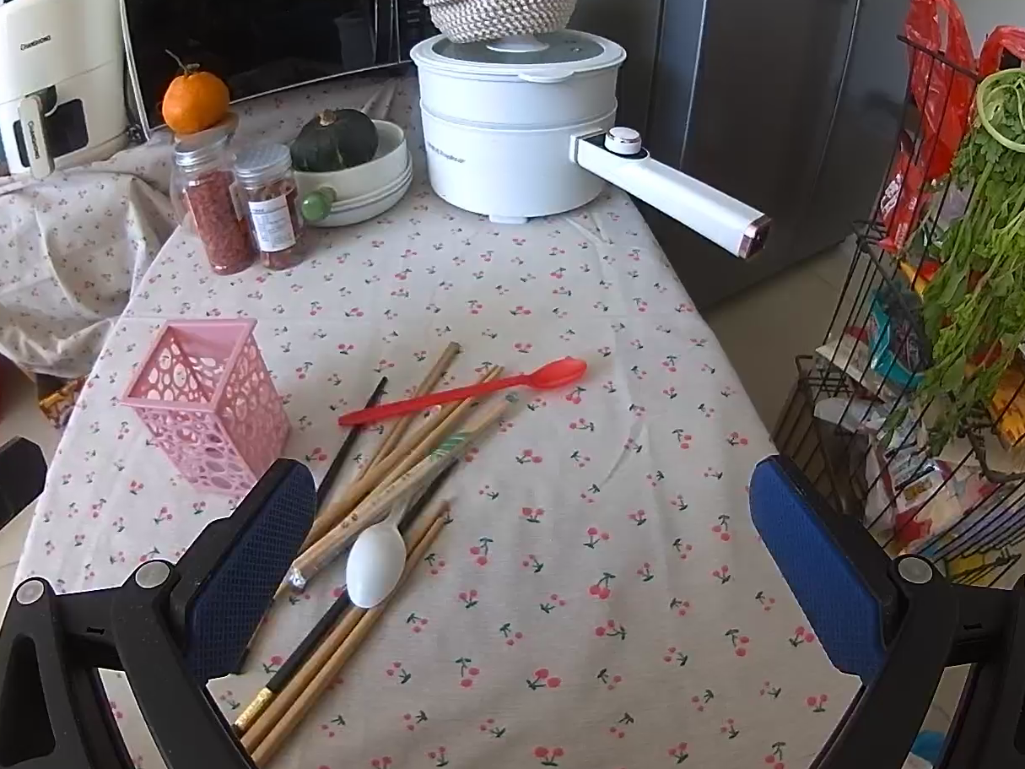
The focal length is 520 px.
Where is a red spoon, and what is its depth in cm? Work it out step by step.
Location: (558, 372)
Opposite edges: (351, 426), (586, 366)
Apparent size = sqrt((586 - 351)^2 + (426 - 366)^2) = 243 px
True size ≈ 18.1 cm
Depth = focal length * true size / apparent size = 520 * 18.1 / 243 = 38.7 cm
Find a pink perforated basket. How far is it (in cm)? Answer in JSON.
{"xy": [225, 414], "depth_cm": 25.5}
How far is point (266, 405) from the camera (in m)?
0.312
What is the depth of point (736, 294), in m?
0.951
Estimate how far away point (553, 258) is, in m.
0.521
